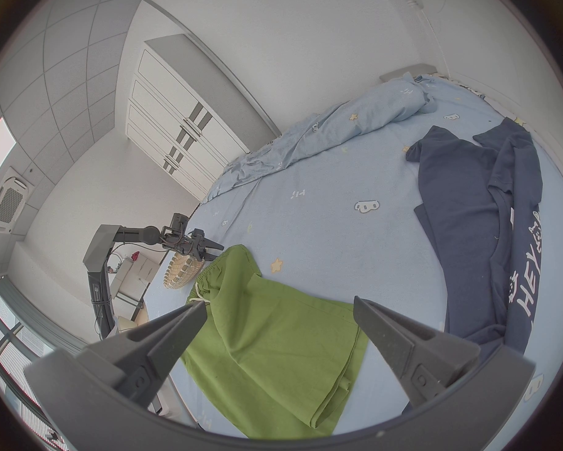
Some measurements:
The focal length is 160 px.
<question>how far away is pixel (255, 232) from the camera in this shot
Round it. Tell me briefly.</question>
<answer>The depth of pixel (255, 232) is 0.50m.</answer>
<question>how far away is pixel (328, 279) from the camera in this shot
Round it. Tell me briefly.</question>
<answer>The depth of pixel (328, 279) is 0.27m.</answer>
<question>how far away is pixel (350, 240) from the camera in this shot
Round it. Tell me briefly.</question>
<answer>The depth of pixel (350, 240) is 0.29m.</answer>
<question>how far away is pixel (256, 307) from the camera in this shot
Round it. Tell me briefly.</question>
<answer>The depth of pixel (256, 307) is 0.28m.</answer>
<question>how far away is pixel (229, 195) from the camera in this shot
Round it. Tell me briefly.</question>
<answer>The depth of pixel (229, 195) is 0.96m.</answer>
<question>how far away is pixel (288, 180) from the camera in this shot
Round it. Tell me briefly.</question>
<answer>The depth of pixel (288, 180) is 0.59m.</answer>
